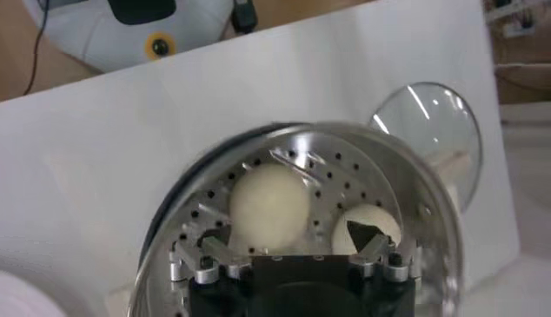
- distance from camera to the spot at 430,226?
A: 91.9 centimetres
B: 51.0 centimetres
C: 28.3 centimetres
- C: 28.3 centimetres
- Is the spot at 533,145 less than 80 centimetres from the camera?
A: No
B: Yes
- A: No
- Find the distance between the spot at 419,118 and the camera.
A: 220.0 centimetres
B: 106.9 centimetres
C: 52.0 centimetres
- C: 52.0 centimetres
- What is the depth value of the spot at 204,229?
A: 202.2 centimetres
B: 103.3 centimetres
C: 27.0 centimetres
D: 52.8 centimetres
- C: 27.0 centimetres
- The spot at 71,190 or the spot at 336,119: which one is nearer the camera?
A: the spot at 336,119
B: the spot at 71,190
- B: the spot at 71,190
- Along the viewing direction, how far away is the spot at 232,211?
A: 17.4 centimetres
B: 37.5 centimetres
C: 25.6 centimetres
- C: 25.6 centimetres
